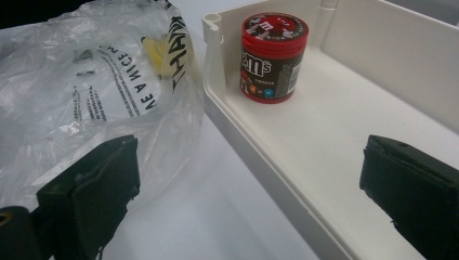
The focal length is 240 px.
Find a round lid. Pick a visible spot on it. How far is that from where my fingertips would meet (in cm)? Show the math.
Where the fingertips would meet: at (247, 143), depth ≈ 11.2 cm
Round lid: at (274, 30), depth ≈ 21.6 cm
Ahead = object depth − fingertip depth = 21.6 − 11.2 = 10.4 cm
Right of the fingertips ≈ 3.3 cm
Down from the fingertips ≈ -9.7 cm
Straight-line distance = √(ahead² + right² + down²) = √(10.4² + 3.3² + (-9.7)²) = 14.6 cm
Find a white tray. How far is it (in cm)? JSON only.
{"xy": [378, 83], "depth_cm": 28.4}
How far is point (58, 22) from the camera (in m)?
0.29
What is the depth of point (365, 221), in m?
0.18
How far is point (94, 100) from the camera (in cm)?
26.3
